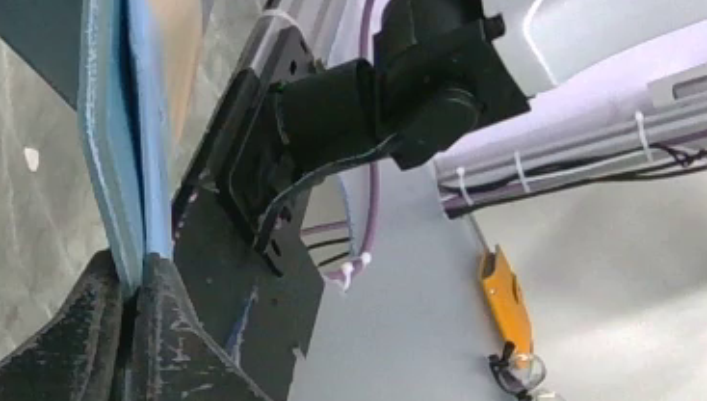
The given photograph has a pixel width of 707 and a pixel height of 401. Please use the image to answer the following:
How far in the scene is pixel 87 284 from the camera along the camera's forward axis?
0.118 metres

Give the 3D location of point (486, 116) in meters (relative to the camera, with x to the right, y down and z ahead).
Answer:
(0.067, -0.045, 0.461)

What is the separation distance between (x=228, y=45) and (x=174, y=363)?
0.432 metres

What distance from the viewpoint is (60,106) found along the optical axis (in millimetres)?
336

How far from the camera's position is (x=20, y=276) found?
0.288 meters

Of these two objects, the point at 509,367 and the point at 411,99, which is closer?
the point at 411,99

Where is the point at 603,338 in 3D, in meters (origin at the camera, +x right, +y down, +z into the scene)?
(0.330, 0.187, 1.237)

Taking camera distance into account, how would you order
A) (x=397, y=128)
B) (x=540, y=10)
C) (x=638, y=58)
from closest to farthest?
(x=540, y=10), (x=397, y=128), (x=638, y=58)

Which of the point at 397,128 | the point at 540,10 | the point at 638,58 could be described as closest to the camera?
the point at 540,10

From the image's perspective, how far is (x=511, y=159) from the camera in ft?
2.759

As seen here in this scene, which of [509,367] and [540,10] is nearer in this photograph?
[540,10]

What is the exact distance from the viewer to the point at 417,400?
2.073 feet

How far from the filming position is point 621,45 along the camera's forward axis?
0.436 meters

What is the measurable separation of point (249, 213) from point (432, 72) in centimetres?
12.0

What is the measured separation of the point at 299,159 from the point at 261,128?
32 millimetres

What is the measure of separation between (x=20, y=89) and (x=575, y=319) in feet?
3.353

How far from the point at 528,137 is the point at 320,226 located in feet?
1.150

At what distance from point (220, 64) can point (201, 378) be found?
1.359ft

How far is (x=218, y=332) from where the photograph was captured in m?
0.404

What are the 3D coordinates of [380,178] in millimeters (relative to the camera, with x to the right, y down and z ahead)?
(19, -18, 696)

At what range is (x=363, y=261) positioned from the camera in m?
0.581

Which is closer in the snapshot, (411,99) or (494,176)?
(411,99)

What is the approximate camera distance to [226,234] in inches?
17.06
